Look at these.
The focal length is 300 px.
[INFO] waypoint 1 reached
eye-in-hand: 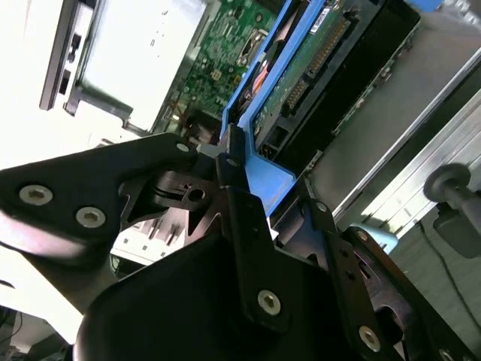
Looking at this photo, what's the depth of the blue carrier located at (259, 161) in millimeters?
Around 128 millimetres
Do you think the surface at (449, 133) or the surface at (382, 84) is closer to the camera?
The surface at (382, 84)
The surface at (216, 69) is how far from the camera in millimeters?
Around 413 millimetres
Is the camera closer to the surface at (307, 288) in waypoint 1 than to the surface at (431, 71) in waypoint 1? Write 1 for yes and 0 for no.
1
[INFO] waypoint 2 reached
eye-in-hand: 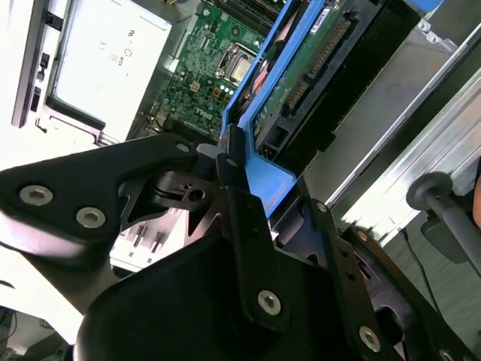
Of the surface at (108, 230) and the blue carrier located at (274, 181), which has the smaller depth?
The surface at (108, 230)
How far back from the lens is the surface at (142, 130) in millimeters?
Around 400 millimetres
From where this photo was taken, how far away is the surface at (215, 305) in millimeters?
Around 66 millimetres
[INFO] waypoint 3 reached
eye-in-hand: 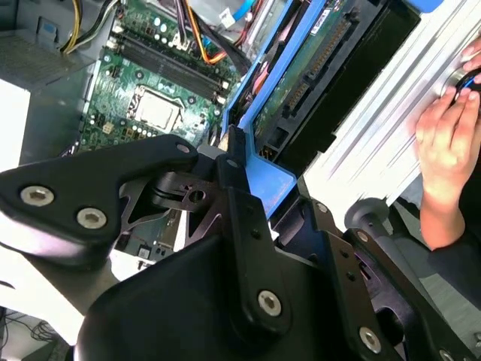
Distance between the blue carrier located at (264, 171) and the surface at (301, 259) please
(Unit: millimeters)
Around 46 millimetres
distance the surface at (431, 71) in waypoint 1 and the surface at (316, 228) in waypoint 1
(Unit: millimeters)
Around 314 millimetres
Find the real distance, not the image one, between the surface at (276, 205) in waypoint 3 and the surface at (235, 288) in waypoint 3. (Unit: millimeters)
Around 70 millimetres
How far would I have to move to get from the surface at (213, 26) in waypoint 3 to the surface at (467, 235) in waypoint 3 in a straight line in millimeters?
Around 586 millimetres
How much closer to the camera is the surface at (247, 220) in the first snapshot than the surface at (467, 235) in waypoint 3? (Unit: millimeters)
472 millimetres
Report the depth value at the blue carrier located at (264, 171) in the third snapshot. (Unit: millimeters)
Around 129 millimetres
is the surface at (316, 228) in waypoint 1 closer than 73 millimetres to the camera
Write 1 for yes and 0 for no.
0
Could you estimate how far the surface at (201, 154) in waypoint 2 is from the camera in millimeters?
Around 116 millimetres
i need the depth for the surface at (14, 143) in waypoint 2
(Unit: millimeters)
Around 302 millimetres
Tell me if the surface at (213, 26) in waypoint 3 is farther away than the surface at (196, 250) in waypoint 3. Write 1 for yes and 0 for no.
1
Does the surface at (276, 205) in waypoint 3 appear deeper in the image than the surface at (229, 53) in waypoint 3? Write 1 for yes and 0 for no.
0
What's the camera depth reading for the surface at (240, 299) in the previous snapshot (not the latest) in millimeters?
Around 63 millimetres
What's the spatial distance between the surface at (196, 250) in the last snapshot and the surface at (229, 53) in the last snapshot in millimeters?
Around 287 millimetres
